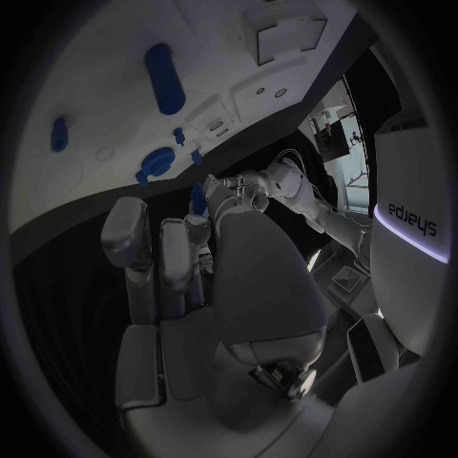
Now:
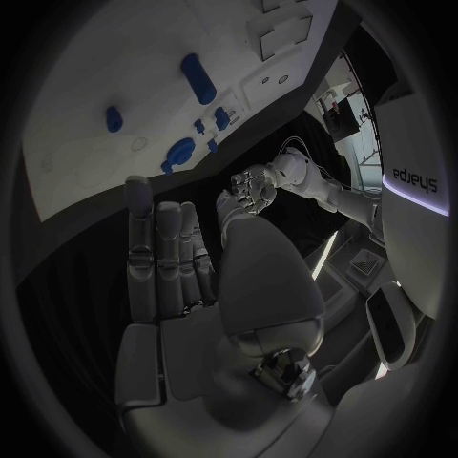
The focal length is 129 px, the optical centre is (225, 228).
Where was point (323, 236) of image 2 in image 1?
[307, 253]
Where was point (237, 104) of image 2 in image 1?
[225, 114]
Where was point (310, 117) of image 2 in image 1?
[302, 136]
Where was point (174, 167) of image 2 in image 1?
[149, 177]
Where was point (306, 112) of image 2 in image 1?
[299, 130]
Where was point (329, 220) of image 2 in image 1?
[314, 239]
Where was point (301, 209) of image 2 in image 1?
[286, 226]
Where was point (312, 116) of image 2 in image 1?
[304, 135]
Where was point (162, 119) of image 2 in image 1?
[127, 128]
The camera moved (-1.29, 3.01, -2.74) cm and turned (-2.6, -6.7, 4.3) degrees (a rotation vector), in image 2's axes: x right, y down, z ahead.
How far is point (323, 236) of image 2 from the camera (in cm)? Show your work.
Same point in image 1: (307, 253)
Lens distortion: too large to triangulate
Depth ≈ 122.0 cm
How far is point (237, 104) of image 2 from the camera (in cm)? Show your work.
Same point in image 1: (225, 114)
Lens distortion: too large to triangulate
Depth ≈ 19.1 cm
